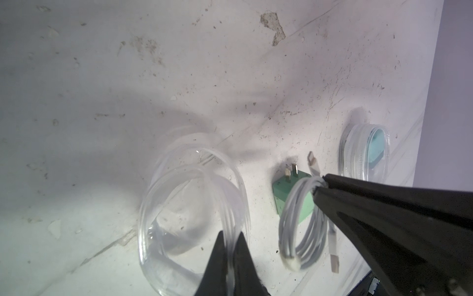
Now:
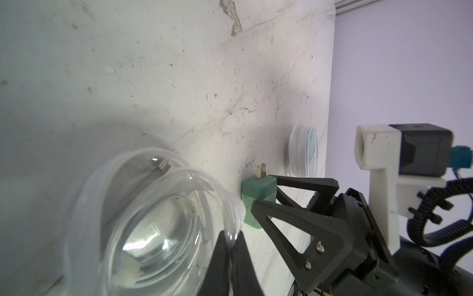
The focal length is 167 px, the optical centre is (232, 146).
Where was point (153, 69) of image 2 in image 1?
[202, 91]
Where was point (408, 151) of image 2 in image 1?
moved
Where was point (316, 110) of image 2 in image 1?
[399, 102]
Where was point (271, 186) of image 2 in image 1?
moved
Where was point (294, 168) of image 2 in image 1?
[349, 171]
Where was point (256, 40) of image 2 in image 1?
[302, 41]
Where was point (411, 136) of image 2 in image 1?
moved
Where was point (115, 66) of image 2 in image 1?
[177, 95]
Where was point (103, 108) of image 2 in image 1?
[169, 124]
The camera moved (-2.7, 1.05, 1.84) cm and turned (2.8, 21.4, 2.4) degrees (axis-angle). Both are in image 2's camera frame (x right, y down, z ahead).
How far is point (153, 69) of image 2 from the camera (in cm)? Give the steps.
Same point in image 1: (202, 91)
Lens distortion: small, but non-square pixels can throw off triangulation
Depth ≈ 10.2 cm
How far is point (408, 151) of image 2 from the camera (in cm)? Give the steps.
Same point in image 1: it moved, so can't triangulate
Depth ≈ 11.4 cm
